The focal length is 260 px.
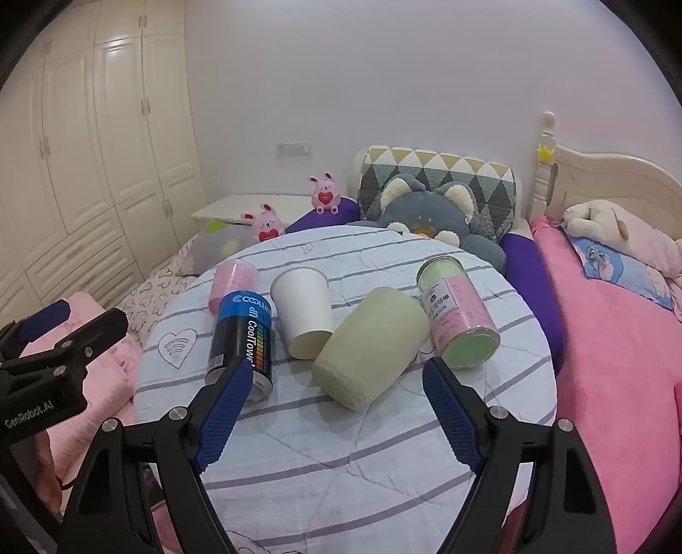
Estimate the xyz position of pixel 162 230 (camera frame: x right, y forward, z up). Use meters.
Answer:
(-1.290, 1.601, 0.451)

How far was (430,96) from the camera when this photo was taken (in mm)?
856

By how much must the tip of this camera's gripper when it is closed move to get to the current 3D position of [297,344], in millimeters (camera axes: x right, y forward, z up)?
(-41, 129, -16)

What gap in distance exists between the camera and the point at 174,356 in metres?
0.28

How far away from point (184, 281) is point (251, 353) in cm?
119.8

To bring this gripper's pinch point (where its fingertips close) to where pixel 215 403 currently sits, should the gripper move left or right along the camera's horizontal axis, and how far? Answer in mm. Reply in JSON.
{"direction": "left", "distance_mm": 42}

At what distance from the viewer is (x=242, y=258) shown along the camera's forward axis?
462 mm

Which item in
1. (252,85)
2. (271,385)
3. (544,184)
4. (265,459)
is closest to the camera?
(265,459)

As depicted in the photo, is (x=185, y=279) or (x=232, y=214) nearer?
(x=185, y=279)

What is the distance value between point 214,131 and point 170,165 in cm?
41.1

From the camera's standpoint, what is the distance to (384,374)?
0.695ft

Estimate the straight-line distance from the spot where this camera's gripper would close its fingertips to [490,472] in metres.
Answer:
0.09

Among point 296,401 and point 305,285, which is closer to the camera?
point 296,401

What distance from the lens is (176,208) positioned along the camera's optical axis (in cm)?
166.0

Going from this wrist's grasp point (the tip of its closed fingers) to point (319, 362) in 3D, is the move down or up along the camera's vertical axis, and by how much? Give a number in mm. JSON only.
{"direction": "down", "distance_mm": 22}

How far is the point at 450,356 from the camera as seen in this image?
22.9 centimetres

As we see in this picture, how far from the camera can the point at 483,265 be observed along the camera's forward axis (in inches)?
15.92

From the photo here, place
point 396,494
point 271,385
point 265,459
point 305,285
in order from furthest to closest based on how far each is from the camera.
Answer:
1. point 305,285
2. point 271,385
3. point 265,459
4. point 396,494

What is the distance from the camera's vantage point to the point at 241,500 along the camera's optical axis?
6.04 inches

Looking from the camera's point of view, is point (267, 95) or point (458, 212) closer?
point (458, 212)

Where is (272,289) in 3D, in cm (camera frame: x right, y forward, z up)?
(-7.6, 30.6, 0.2)

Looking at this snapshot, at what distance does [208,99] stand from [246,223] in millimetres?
1087

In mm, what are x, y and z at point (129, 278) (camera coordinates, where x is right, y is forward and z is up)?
(-1457, 1423, 92)

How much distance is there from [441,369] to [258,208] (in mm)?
1502

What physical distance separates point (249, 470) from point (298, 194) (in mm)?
1535

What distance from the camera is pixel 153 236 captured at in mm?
1540

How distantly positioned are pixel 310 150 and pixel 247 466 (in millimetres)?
1450
